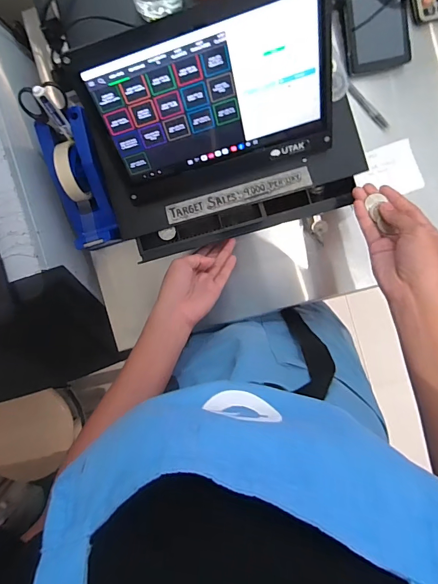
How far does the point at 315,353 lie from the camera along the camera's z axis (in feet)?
1.706

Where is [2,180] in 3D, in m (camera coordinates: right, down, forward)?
(-0.291, -0.149, 0.446)

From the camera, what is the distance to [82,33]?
460 mm

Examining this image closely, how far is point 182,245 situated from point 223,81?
0.733 feet

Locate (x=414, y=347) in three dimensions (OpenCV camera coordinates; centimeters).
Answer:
(18.0, 4.5, 39.9)

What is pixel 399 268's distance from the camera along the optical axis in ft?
1.325

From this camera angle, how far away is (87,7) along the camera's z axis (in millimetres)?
460

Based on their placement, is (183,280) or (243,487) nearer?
(243,487)

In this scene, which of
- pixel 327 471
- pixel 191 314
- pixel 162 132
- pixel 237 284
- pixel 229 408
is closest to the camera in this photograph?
pixel 327 471

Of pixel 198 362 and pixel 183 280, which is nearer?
pixel 183 280

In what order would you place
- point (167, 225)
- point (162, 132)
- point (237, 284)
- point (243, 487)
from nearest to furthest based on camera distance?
1. point (243, 487)
2. point (162, 132)
3. point (167, 225)
4. point (237, 284)

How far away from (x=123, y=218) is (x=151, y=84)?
19.3 centimetres

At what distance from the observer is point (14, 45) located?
0.532 meters

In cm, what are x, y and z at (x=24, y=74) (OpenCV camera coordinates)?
(-33.9, -37.9, 55.5)

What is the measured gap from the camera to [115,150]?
16.20 inches

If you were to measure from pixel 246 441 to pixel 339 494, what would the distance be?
5.7 centimetres

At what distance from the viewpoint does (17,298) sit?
1.629ft

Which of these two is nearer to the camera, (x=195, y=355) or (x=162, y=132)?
(x=162, y=132)

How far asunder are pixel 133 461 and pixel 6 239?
37.3 cm

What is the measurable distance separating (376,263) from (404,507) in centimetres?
24.7

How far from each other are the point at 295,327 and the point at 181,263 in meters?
0.262

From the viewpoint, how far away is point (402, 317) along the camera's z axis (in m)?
0.402

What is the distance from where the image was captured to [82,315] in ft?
2.222
